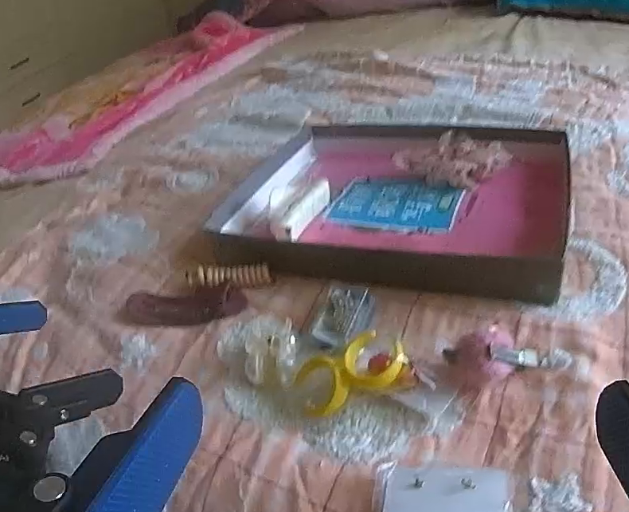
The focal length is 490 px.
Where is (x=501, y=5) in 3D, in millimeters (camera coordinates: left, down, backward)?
(-475, -673, -1115)

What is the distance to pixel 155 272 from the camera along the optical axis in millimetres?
451

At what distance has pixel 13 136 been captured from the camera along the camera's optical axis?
1.099 meters

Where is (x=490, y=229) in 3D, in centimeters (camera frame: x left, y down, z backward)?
(-14.7, -2.3, -39.4)

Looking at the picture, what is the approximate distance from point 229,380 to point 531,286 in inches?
8.68

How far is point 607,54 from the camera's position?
770mm

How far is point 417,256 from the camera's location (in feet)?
1.106

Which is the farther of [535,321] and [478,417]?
[535,321]

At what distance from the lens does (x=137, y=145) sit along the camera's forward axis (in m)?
0.787

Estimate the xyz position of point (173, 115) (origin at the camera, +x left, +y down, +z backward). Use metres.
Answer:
(0.274, -0.261, -0.875)

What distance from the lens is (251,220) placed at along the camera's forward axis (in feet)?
1.604

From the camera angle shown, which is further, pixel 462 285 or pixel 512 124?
pixel 512 124

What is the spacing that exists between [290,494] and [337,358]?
0.087m

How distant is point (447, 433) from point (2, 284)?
0.522 m

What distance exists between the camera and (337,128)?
56.4cm

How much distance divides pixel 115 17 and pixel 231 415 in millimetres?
2906

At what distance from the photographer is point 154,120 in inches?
34.62

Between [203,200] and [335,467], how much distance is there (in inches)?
14.43

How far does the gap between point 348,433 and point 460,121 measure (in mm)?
446

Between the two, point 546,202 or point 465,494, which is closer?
point 465,494

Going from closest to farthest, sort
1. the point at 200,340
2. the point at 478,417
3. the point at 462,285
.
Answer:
the point at 478,417, the point at 462,285, the point at 200,340

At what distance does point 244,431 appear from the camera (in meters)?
0.297

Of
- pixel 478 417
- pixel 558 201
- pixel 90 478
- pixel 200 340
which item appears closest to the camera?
pixel 90 478
